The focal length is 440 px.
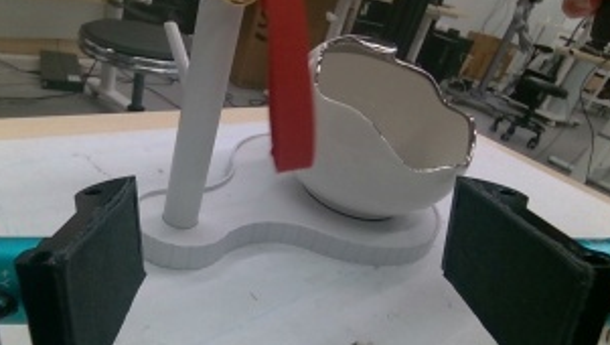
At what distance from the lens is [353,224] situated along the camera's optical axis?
1.006 feet

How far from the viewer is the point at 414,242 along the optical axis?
31.3 cm

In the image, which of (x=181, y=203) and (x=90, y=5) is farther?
(x=90, y=5)

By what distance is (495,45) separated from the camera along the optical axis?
14.073 ft

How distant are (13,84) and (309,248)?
6.812 feet

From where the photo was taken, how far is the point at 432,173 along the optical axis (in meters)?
0.27

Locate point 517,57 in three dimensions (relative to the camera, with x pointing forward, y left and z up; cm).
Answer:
(430.9, -191.9, 103.3)

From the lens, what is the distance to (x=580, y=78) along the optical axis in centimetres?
387.7

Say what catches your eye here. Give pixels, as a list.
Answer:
- strap (288, 70)

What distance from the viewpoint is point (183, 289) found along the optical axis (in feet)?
0.71

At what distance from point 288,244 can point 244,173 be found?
0.225ft

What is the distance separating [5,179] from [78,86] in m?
1.98

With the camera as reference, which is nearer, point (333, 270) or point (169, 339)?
point (169, 339)

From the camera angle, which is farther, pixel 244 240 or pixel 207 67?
pixel 244 240

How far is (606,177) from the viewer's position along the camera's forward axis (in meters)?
3.30

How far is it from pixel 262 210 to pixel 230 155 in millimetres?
79

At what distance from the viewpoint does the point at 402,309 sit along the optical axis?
0.26 meters

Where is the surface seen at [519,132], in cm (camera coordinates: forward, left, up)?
(398.1, -180.8, 32.6)
